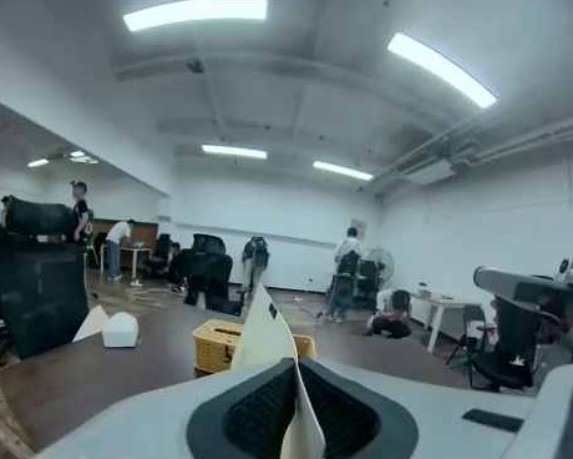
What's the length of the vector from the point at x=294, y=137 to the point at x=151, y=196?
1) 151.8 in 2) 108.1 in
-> 1
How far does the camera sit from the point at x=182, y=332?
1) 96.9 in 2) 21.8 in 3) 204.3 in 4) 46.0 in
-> 2
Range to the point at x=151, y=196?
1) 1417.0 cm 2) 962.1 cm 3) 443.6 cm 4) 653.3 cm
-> 3
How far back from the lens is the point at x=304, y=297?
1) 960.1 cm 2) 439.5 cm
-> 2
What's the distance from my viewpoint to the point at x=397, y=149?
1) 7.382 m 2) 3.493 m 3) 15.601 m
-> 2
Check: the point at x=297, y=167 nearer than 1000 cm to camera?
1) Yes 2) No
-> 1
